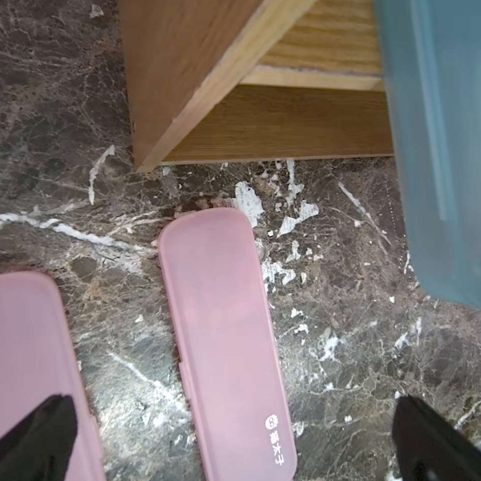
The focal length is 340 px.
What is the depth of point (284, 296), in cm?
29.5
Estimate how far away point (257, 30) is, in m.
0.08
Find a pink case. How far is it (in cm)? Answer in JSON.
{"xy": [208, 253], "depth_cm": 25.3}
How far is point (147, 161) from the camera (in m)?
0.21
